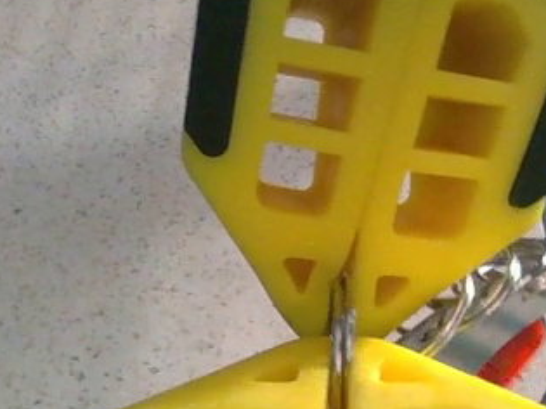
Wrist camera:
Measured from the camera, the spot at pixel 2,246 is 379 mm away.
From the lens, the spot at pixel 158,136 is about 414 mm away.
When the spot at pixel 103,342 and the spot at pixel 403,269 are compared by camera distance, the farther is the spot at pixel 103,342.
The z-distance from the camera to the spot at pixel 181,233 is 373 mm.
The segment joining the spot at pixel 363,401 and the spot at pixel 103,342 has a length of 286 mm.
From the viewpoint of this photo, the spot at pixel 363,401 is 74 mm away.
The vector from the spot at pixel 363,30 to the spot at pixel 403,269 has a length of 34 mm.
